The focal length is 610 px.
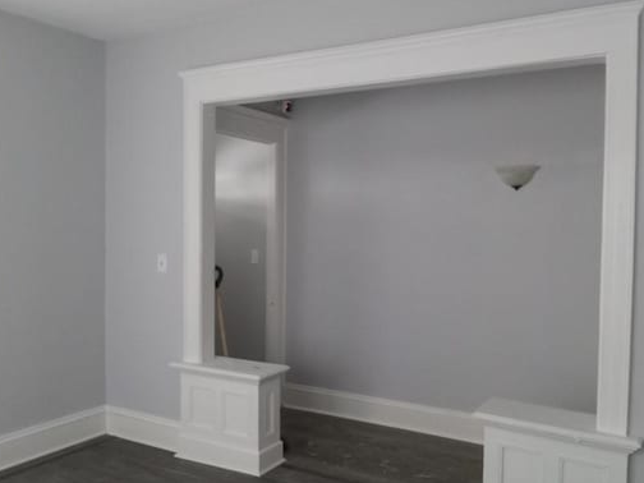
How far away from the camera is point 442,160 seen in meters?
4.46

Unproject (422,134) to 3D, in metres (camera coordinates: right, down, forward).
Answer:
(0.74, -0.78, 4.54)

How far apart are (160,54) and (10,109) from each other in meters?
1.00

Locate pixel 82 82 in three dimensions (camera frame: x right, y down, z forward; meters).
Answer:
(-1.63, -1.08, 4.16)

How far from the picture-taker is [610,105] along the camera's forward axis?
273 cm

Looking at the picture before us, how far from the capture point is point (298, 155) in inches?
201

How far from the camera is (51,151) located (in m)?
3.97

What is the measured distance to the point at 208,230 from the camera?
3.96 metres

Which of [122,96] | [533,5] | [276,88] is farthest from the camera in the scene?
[122,96]

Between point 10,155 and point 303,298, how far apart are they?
96.0 inches

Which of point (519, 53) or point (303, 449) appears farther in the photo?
point (303, 449)

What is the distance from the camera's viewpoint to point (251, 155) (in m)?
5.23

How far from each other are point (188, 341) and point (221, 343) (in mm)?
1267

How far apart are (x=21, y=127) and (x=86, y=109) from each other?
522 mm

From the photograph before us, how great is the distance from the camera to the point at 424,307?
4.55m

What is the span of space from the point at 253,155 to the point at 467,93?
6.02 feet

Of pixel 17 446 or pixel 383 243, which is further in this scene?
pixel 383 243

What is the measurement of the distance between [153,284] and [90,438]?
1.17 metres

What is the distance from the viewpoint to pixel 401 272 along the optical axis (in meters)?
4.63

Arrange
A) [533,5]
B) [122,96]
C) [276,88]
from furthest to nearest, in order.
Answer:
[122,96] > [276,88] > [533,5]

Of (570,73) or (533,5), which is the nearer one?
(533,5)

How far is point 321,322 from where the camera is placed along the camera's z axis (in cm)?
500

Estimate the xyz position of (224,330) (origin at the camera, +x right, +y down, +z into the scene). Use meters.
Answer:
(-0.86, 0.78, 5.38)
